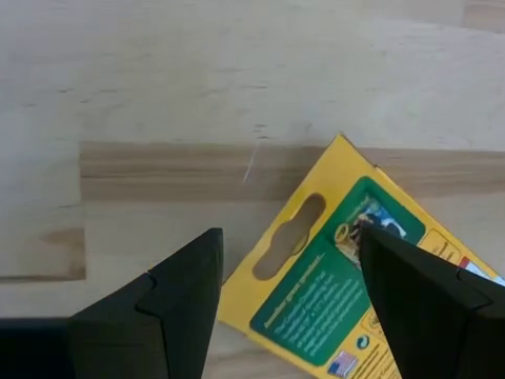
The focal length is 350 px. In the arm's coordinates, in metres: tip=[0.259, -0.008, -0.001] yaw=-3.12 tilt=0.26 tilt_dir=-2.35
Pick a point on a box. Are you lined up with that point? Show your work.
Box: pixel (302, 311)
Going straight down, the gripper lands at: (299, 246)
Offset right in the image ≈ 0.002 m
Offset up in the image ≈ -0.023 m
Image right, in the arm's axes = (cos(yaw), sin(yaw)) = (cos(-3.12), sin(-3.12)) = (-1.000, -0.022)
Image up, in the arm's axes = (-sin(yaw), cos(yaw)) = (0.022, -1.000)
Move = offset right × image right + offset up × image up = 0.002 × (-1.000, -0.022) + (-0.023) × (0.022, -1.000) = (-0.003, 0.023) m
Target = tip + move = (0.259, -0.008) + (-0.003, 0.023) = (0.256, 0.015) m
Length of the move = √((-0.003)² + 0.023²) = 0.023 m
Lined up (within 0.02 m)? 0.023 ≥ 0.02, so no
